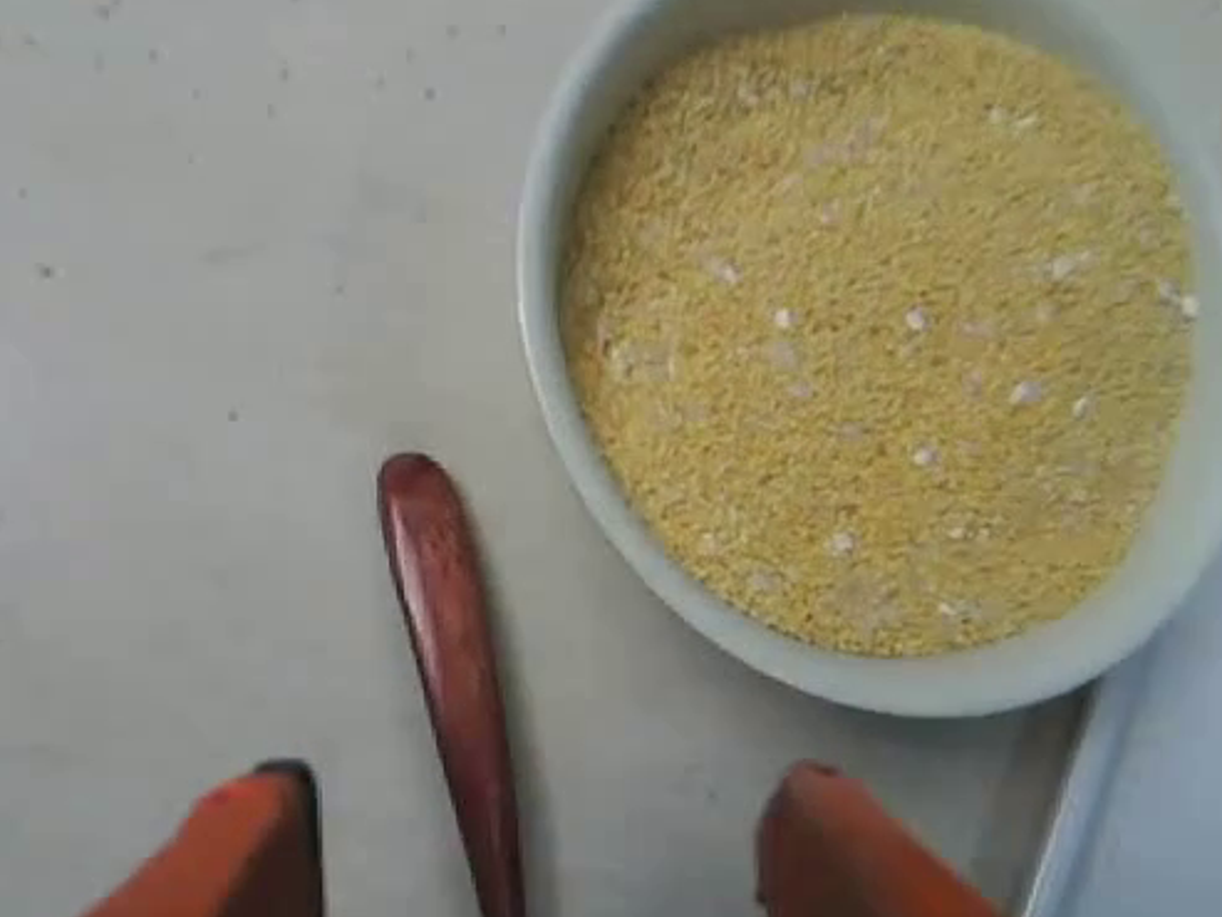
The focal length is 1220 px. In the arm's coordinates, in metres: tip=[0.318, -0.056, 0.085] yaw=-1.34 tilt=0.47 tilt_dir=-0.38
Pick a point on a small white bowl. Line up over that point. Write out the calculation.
Small white bowl: pixel (1027, 667)
Where the gripper would land: (399, 723)
Offset right in the picture ~ 0.084 m
Offset up in the picture ~ 0.012 m
Picture right, in the arm's axes = (cos(yaw), sin(yaw)) = (cos(-1.34), sin(-1.34)) = (0.229, -0.973)
Picture up, in the arm's axes = (-sin(yaw), cos(yaw)) = (0.973, 0.229)
Move = offset right * picture right + offset up * picture up = 0.084 * (0.229, -0.973) + 0.012 * (0.973, 0.229) = (0.031, -0.079) m
New position = tip + move = (0.318, -0.056) + (0.031, -0.079) = (0.349, -0.135) m
Distance to move = sqrt(0.031**2 + (-0.079)**2) = 0.085 m
Lined up before the move (within 0.02 m)? 0.085 >= 0.02, so no
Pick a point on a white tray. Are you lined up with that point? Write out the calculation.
White tray: pixel (1186, 883)
Where the gripper would land: (399, 723)
Offset right in the picture ~ 0.156 m
Offset up in the picture ~ -0.036 m
Picture right, in the arm's axes = (cos(yaw), sin(yaw)) = (cos(-1.34), sin(-1.34)) = (0.229, -0.973)
Picture up, in the arm's axes = (-sin(yaw), cos(yaw)) = (0.973, 0.229)
Move = offset right * picture right + offset up * picture up = 0.156 * (0.229, -0.973) + (-0.036) * (0.973, 0.229) = (0.001, -0.160) m
New position = tip + move = (0.318, -0.056) + (0.001, -0.160) = (0.319, -0.216) m
Distance to move = sqrt(0.001**2 + (-0.160)**2) = 0.160 m
Lined up (within 0.02 m)? 0.160 >= 0.02, so no
